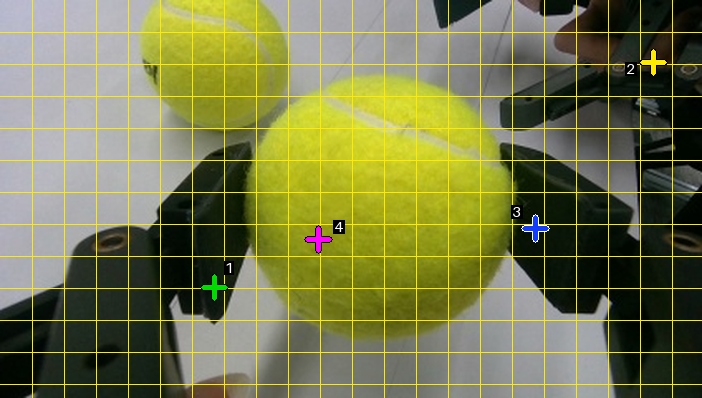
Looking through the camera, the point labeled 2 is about 16 cm away.
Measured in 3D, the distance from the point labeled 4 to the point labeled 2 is 18 cm.
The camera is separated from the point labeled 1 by 8 cm.
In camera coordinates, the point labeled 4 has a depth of 8 cm.
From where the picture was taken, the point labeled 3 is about 9 cm away.
